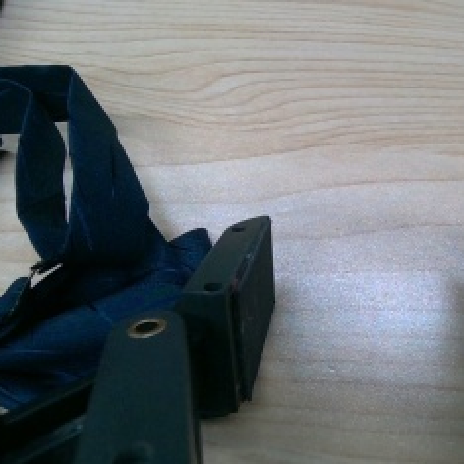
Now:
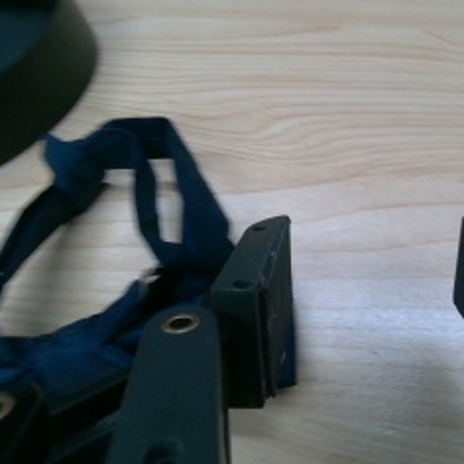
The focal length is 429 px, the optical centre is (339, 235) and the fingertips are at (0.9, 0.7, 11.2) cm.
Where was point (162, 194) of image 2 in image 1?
[69, 166]
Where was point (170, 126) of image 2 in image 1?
[77, 79]
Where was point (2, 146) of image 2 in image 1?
out of view
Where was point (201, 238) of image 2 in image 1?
[117, 224]
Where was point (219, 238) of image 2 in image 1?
[139, 223]
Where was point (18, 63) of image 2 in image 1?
out of view
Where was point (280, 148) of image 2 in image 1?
[224, 111]
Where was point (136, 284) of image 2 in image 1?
[20, 282]
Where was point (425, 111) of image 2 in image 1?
[399, 69]
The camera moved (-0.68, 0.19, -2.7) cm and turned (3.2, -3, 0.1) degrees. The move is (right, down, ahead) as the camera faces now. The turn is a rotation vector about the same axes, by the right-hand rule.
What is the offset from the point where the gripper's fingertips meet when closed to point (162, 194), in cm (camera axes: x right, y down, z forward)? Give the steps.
Match in image 1: (69, 166)
Lens distortion: small
Corrected for the turn = (69, 166) rotated by (-3.2, 3, -0.1) degrees = (101, 193)
Parallax in x = 101 − 162 = -61 px
Pixels from centre = 101 − 339 = -238 px
Depth = (focal length × move right − pixels from centre × move ahead) / parallax = (429 × (-0.68) − (-238) × (-2.7)) / (-61) = (-291.72 − 642.6) / (-61) = -934.32 / (-61) = 15.3 cm
Right of the camera = (x − centre x) × depth / focal length = (162 − 339) × 15.3 / 429 = -6.3 cm
Down from the camera = (y − centre y) × depth / focal length = (194 − 235) × 15.3 / 429 = -1.5 cm
Offset = (right, down, depth) − fingertips = (-6.3, -1.5, 15.3) − (0.9, 0.7, 11.2) = (-7.2, -2.2, 4.1) cm
Between the fingers? no
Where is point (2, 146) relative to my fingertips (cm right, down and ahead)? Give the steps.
Match in image 1: out of view, so can't triangulate
Depth ≈ 16.9 cm
Right of the camera ≈ -13.4 cm
Down from the camera ≈ -3.6 cm
Offset = (right, down, depth) − fingertips = (-13.4, -3.6, 16.9) − (0.9, 0.7, 11.2) = (-14.3, -4.3, 5.7) cm
Between the fingers? no
